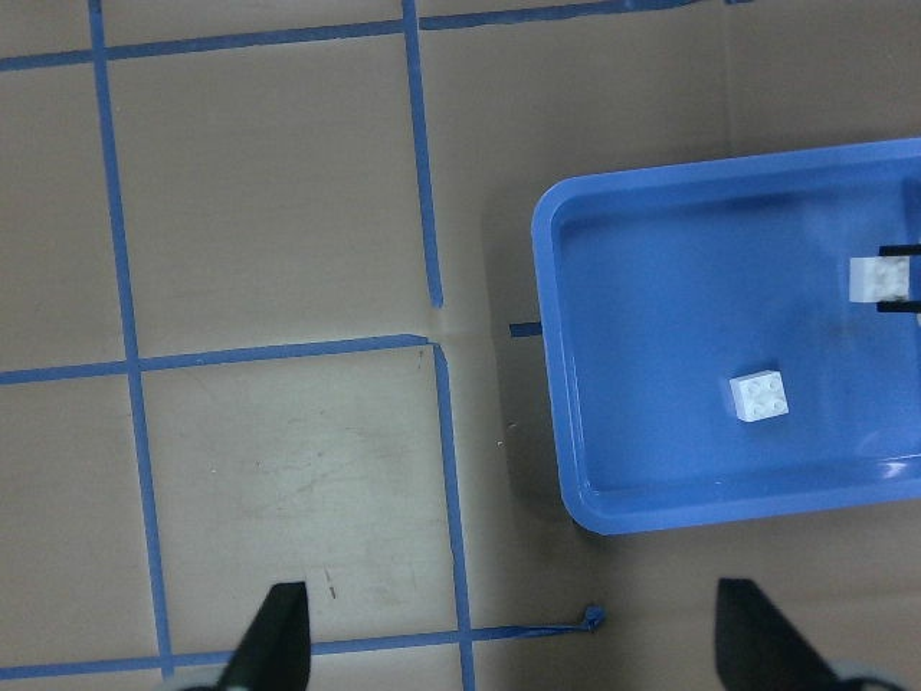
1. Left or right: where is the block at 759,396 relative to the jaws? Answer in a sentence.
Relative to the gripper, the block at 759,396 is on the right.
2. How much further along its pointing direction must the tool tip go to reach the level of the block at 759,396 (cm)? Round it. Answer in a sentence.
The approach-axis offset between the TCP and the block at 759,396 is 35cm.
